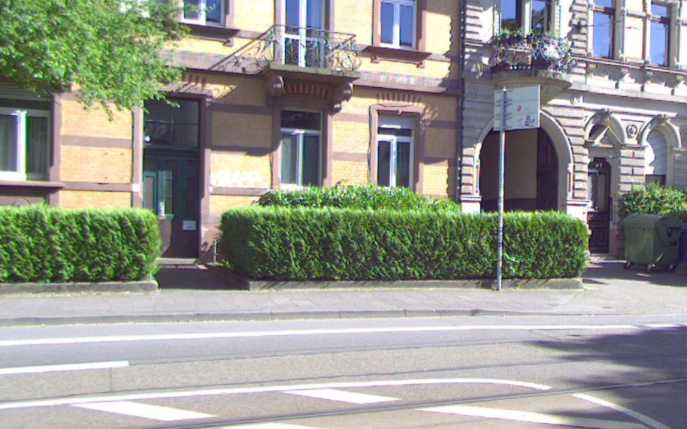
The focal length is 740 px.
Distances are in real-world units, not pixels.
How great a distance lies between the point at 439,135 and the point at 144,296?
1058cm

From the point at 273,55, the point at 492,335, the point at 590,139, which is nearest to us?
the point at 492,335

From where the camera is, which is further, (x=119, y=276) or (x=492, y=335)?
(x=119, y=276)

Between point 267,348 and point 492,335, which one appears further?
point 492,335

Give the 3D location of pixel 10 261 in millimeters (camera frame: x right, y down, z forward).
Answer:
(-5070, 700, 12063)

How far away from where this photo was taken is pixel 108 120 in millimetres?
17320

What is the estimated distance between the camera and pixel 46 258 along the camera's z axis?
12.2 m

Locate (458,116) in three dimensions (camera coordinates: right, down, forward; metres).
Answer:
(3.16, -2.56, 20.03)

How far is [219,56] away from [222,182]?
113 inches

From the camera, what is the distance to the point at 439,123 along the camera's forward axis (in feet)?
65.5

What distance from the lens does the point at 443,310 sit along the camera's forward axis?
11017 mm

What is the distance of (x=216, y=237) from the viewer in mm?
17964

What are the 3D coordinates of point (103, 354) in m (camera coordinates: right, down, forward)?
(-2.33, 1.32, 7.56)

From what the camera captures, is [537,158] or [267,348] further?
[537,158]

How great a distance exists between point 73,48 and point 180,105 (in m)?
10.0

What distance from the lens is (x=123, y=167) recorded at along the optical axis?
688 inches

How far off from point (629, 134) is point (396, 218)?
38.9ft

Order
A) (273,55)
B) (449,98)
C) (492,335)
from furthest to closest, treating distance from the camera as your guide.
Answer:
1. (449,98)
2. (273,55)
3. (492,335)

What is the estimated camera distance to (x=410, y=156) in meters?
19.7

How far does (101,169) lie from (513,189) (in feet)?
42.7

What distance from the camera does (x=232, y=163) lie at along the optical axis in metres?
18.2

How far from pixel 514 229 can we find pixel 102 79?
778 centimetres

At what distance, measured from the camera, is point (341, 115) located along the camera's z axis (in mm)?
19056
